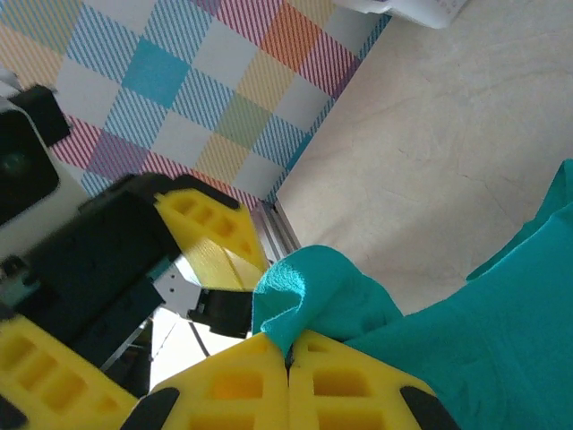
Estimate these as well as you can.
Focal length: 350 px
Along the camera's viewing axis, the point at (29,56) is 21.2 inches out.
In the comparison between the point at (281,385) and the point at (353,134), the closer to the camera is the point at (281,385).
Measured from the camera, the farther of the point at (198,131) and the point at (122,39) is the point at (198,131).
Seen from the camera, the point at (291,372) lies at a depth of 2.7 inches.
